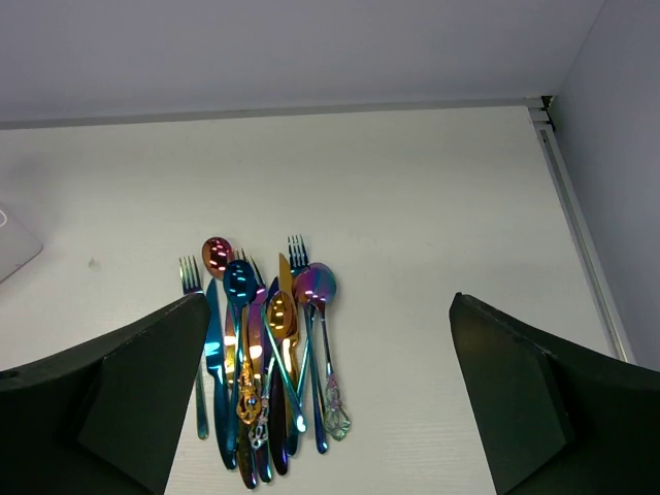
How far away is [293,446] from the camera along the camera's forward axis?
1.316ft

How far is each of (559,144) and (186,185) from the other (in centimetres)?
56.7

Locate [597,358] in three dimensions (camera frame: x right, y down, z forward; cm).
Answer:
(5.7, 2.3, 8.4)

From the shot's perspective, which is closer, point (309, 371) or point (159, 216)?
point (309, 371)

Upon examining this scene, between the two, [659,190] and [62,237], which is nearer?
[659,190]

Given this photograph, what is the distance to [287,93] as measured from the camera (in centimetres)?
64.1

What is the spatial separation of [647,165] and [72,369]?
55.6cm

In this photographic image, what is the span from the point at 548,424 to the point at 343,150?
543 millimetres

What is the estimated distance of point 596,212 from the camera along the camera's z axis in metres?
0.53

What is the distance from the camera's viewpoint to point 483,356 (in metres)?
0.12

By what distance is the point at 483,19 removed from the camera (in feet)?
1.75

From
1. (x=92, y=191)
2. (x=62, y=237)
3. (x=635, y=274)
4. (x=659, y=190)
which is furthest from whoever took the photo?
(x=92, y=191)

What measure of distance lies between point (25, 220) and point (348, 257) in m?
0.46

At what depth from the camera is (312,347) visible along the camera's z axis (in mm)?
449

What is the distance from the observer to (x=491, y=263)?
490 millimetres

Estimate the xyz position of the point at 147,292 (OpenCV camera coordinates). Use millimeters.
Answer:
(-221, 58, 501)

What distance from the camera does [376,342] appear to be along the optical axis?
1.480 feet
